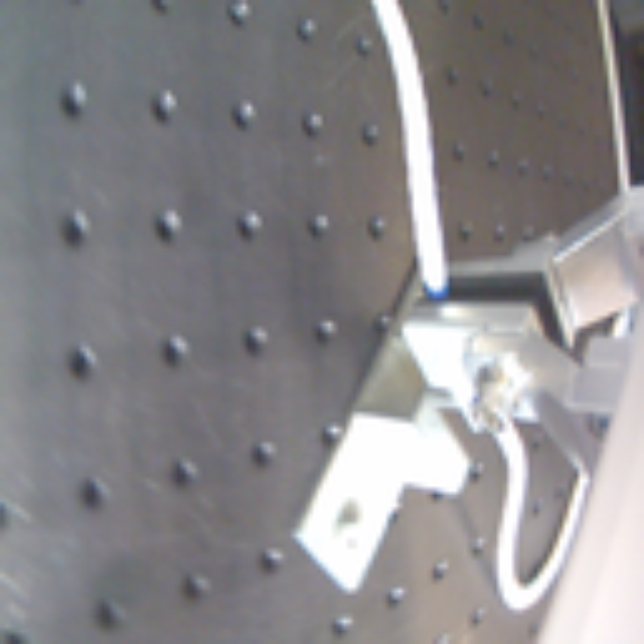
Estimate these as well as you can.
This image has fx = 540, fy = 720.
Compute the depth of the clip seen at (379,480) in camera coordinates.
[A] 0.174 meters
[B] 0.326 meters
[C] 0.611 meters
[A] 0.174 meters
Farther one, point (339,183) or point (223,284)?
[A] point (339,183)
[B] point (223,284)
[A] point (339,183)
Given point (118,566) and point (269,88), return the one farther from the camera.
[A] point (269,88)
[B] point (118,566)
[A] point (269,88)
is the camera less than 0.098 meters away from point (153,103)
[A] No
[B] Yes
[A] No
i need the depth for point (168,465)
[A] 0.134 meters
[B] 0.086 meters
[A] 0.134 meters
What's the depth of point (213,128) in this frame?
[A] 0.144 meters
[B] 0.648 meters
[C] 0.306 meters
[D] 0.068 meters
[A] 0.144 meters
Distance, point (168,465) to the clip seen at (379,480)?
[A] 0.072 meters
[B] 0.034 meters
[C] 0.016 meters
[A] 0.072 meters
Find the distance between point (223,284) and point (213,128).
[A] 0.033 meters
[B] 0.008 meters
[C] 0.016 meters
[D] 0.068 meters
[A] 0.033 meters
